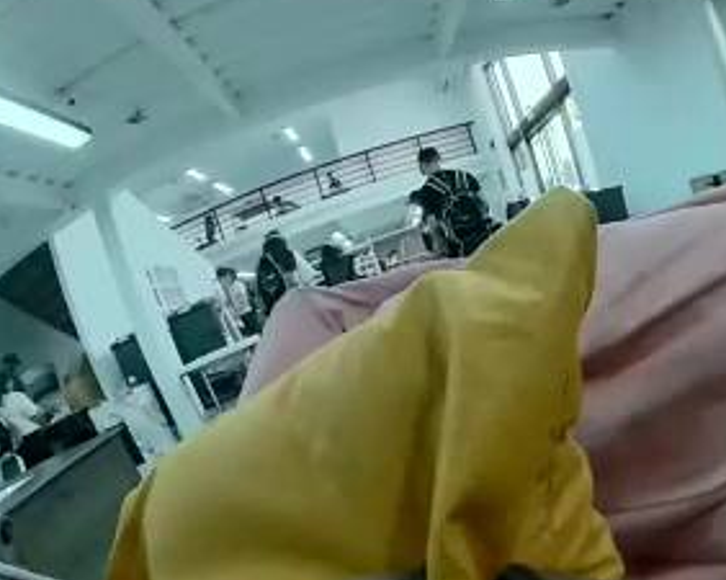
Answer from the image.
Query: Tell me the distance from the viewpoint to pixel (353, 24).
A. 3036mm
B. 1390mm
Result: A. 3036mm
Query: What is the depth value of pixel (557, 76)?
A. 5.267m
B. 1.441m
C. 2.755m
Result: A. 5.267m
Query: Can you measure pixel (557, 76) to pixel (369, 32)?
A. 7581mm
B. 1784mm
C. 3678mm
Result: C. 3678mm
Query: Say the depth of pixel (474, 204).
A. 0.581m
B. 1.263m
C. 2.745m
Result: C. 2.745m
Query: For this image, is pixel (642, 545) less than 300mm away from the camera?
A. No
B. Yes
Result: B. Yes
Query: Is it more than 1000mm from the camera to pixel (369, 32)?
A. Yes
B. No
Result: A. Yes
